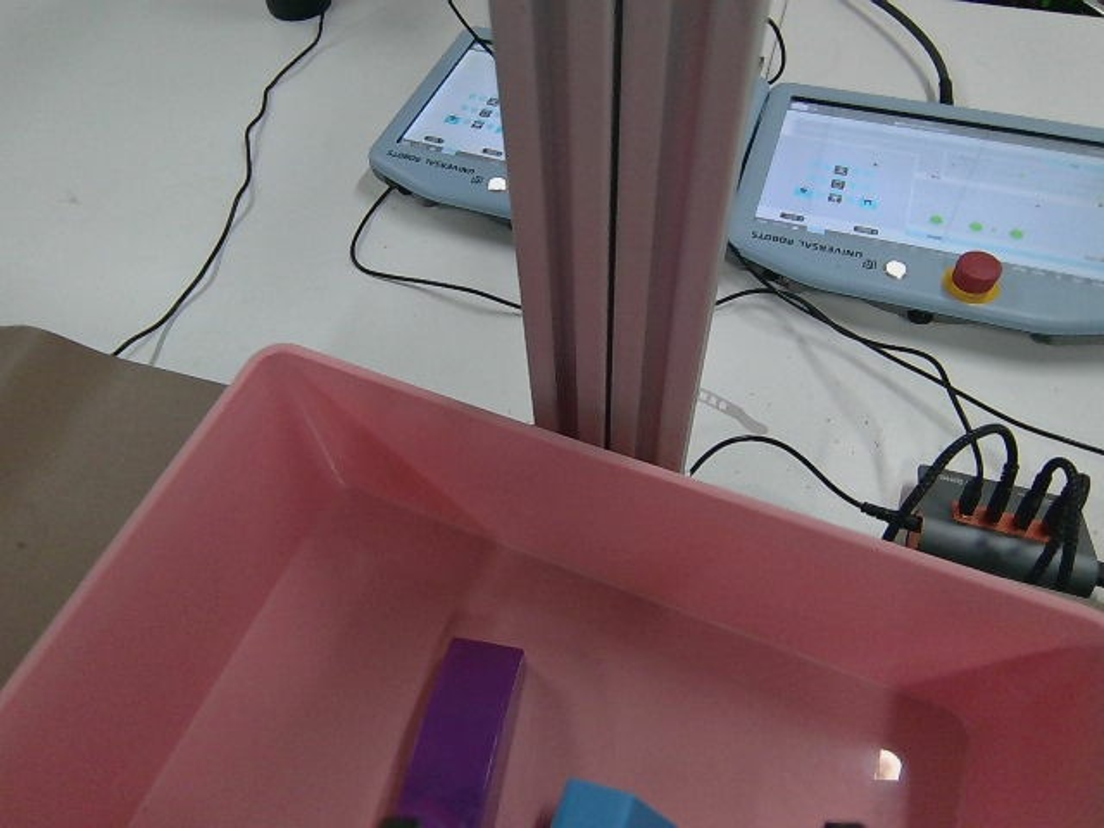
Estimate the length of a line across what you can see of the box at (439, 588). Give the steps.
Real span ≈ 31.2 cm
Edge pixels: (80, 588), (1027, 588)
Span in the image = 1027 - 80 = 947 px
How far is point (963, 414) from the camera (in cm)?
50.3
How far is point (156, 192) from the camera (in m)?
0.713
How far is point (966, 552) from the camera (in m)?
0.451
